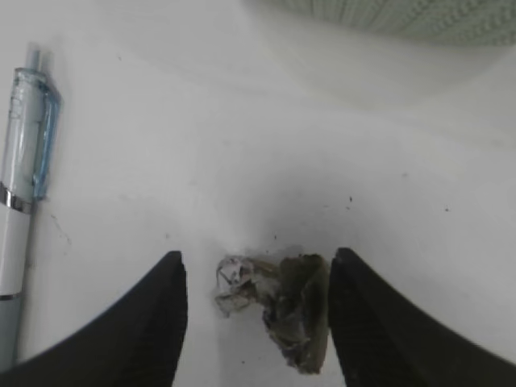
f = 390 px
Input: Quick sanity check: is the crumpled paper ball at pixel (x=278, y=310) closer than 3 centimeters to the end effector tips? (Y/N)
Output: Y
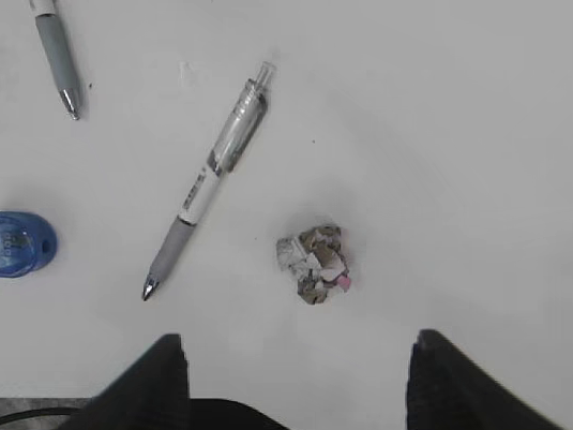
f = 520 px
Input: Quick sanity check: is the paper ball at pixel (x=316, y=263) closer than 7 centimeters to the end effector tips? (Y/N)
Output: N
